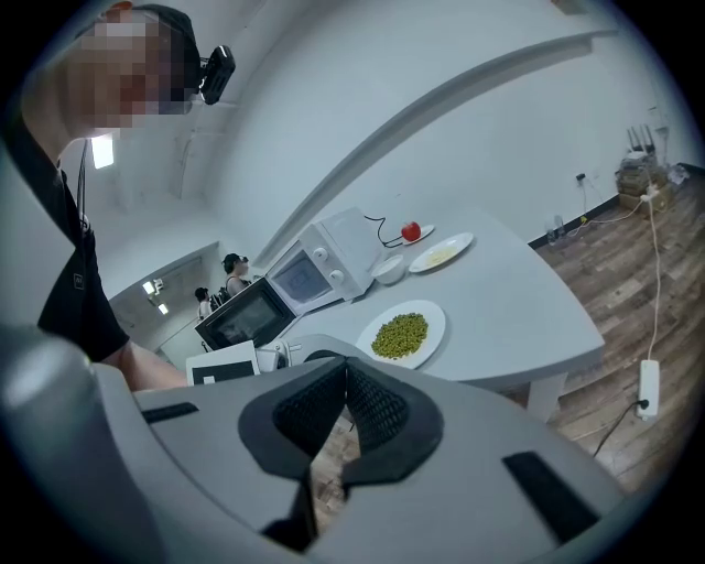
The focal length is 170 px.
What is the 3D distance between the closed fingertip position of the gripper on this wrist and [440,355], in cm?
13.7

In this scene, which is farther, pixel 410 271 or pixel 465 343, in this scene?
pixel 410 271

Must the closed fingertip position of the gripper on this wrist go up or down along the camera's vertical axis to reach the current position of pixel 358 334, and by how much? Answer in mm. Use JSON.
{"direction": "down", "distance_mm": 63}

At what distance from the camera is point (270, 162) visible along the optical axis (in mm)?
1468

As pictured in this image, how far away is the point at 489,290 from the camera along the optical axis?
197 millimetres

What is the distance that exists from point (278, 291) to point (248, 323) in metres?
0.187

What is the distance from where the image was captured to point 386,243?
3.270ft

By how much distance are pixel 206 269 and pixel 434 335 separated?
475.5cm

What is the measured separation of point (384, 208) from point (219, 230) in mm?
2655

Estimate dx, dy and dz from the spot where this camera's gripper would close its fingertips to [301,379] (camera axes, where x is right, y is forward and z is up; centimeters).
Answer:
(-1.7, -3.4, 0.3)

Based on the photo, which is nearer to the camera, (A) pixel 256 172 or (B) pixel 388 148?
(B) pixel 388 148

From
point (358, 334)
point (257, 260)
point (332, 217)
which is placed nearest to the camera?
point (358, 334)

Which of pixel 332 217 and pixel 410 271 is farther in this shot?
pixel 332 217

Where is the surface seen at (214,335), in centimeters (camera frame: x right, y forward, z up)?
(-50.8, 50.6, -21.5)

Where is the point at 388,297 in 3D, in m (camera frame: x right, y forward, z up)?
(0.092, 0.389, -0.047)

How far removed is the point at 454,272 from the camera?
0.293 m

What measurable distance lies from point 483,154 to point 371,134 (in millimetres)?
866

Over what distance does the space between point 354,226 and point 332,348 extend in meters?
0.454

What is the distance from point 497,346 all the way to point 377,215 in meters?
1.497

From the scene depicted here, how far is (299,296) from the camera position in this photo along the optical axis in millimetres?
744

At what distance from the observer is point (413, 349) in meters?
0.205

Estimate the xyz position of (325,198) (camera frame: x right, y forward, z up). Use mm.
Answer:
(-244, 1577, 800)

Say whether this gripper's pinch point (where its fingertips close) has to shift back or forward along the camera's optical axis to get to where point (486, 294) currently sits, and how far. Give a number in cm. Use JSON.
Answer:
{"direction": "forward", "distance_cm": 8.9}

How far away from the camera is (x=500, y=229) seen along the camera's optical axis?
0.955 feet

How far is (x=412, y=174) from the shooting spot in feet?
3.874

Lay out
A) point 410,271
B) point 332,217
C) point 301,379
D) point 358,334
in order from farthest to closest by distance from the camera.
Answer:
1. point 332,217
2. point 410,271
3. point 358,334
4. point 301,379

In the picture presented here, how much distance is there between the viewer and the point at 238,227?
7.163ft
